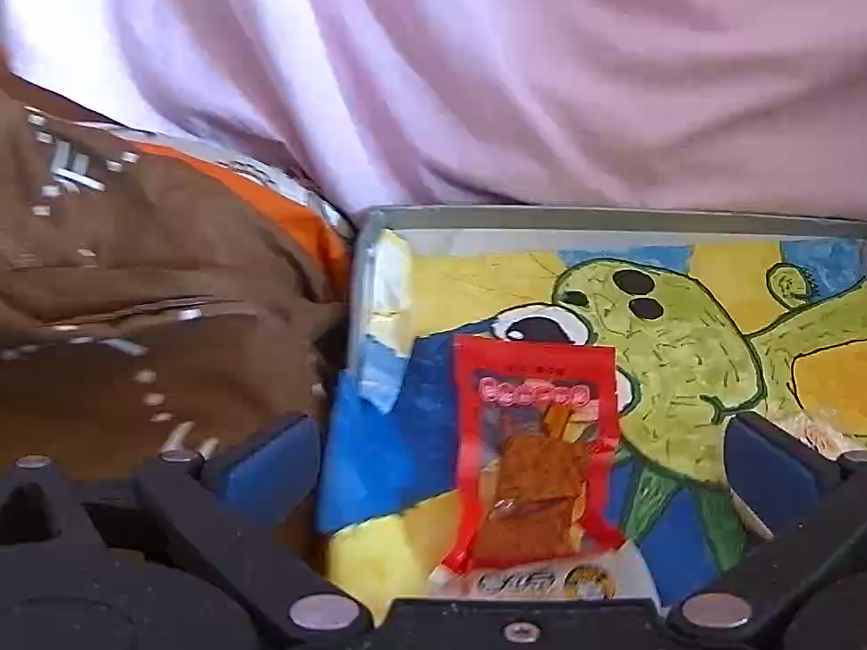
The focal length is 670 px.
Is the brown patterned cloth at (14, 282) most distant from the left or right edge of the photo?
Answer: right
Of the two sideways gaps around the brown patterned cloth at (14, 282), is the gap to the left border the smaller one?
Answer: yes
